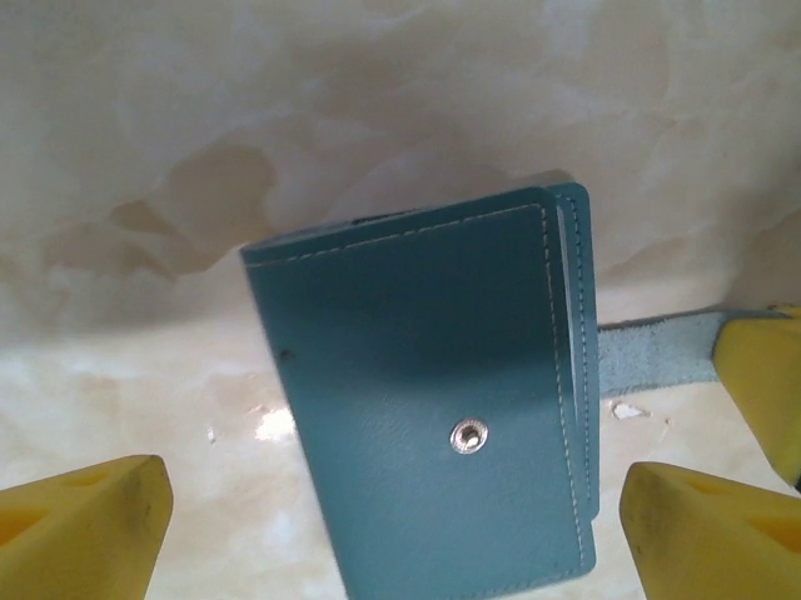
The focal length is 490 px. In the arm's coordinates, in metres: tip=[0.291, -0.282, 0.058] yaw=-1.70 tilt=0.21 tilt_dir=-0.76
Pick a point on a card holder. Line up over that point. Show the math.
Card holder: pixel (432, 338)
Where the gripper would land: (386, 431)
Offset right in the picture ≈ 0.010 m
Offset up in the picture ≈ 0.022 m
Picture right, in the arm's axes = (cos(yaw), sin(yaw)) = (cos(-1.70), sin(-1.70)) = (-0.129, -0.992)
Picture up, in the arm's axes = (-sin(yaw), cos(yaw)) = (0.992, -0.129)
Move = offset right × picture right + offset up × picture up = 0.010 × (-0.129, -0.992) + 0.022 × (0.992, -0.129) = (0.021, -0.013) m
New position = tip + move = (0.291, -0.282) + (0.021, -0.013) = (0.312, -0.295) m
Distance to move = √(0.021² + (-0.013)²) = 0.025 m
Already lined up (within 0.02 m)? 0.025 ≥ 0.02, so no
